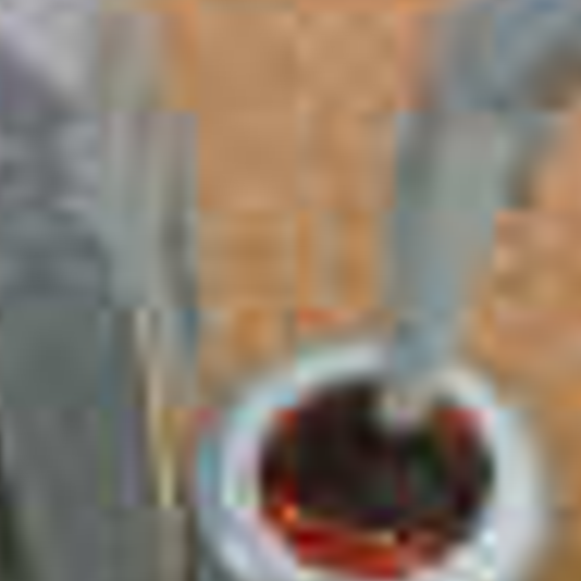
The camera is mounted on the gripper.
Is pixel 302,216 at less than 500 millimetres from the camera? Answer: yes
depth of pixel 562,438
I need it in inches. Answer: ~11.1 inches
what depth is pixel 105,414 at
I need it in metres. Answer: ~1.450 metres
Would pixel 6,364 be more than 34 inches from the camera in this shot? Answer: yes
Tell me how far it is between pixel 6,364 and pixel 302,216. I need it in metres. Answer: ~1.066 metres
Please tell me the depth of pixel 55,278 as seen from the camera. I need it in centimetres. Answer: ~128.1 centimetres
